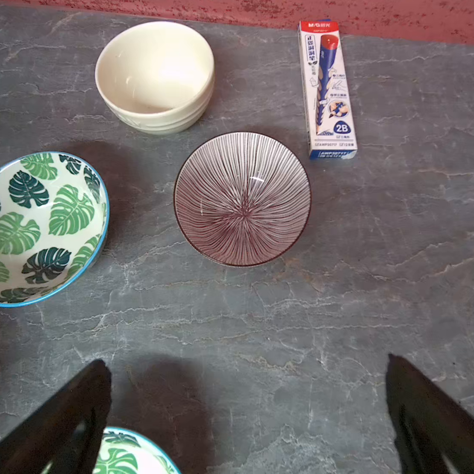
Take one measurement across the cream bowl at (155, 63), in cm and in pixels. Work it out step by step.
Real span ~ 11.8 cm
Edge pixels: (154, 21), (154, 133)
Apparent span = 133 - 21 = 112 px
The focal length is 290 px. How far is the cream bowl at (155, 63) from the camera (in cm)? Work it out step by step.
Depth = focal length * real span / apparent span = 290 * 11.8 / 112 = 30.6 cm
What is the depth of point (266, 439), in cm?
22.3
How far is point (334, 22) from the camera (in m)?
0.366
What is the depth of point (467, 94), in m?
0.345
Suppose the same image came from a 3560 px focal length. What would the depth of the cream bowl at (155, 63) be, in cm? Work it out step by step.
Depth = focal length * real span / apparent span = 3560 * 11.8 / 112 = 375.1 cm
